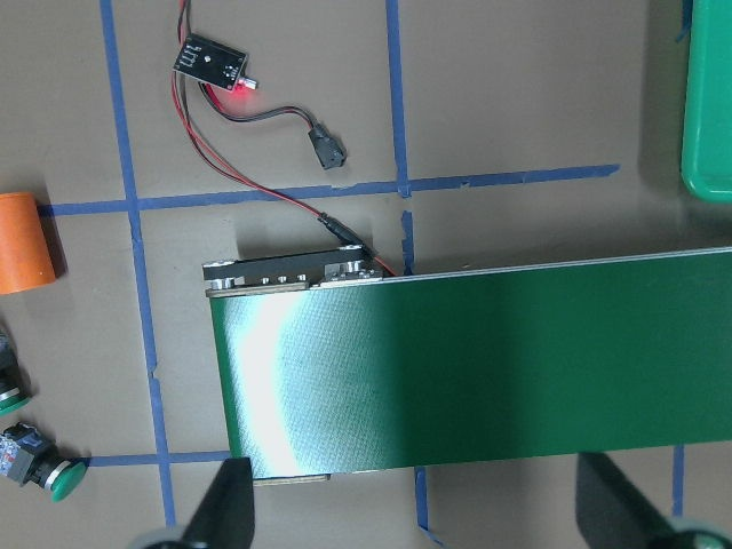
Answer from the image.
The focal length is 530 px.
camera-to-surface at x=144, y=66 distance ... 0.451 meters
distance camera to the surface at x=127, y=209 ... 0.469 meters
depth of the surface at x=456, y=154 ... 0.456 meters
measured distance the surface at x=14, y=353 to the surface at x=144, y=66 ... 0.289 meters
